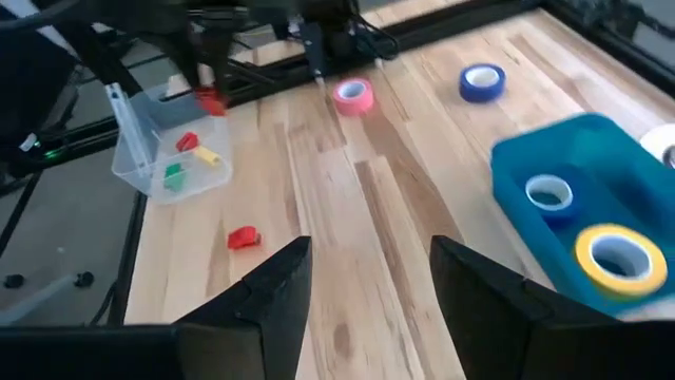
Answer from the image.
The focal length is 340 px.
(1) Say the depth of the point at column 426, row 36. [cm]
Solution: That's 61.5 cm.
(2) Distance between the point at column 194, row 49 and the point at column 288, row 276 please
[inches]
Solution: That's roughly 11.5 in.
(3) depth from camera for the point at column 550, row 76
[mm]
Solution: The point at column 550, row 76 sits about 498 mm away.
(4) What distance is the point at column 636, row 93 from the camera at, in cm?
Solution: About 44.5 cm.
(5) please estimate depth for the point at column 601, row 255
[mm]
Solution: 302 mm.
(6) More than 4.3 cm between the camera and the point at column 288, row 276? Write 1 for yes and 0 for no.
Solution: 1
